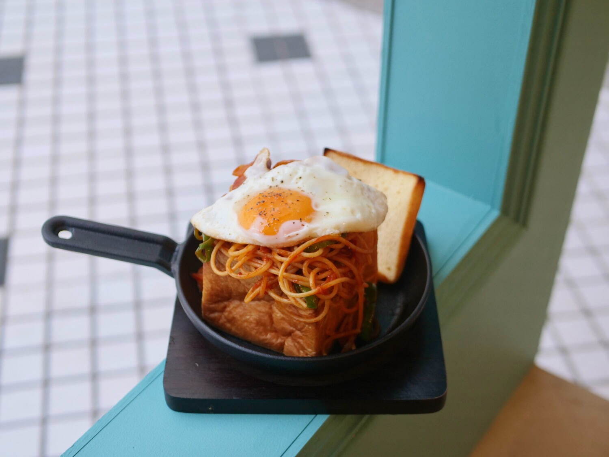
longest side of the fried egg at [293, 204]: 116 millimetres
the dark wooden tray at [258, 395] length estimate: 170 millimetres
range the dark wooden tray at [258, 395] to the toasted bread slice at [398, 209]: 174 millimetres
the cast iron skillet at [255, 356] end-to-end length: 234 millimetres
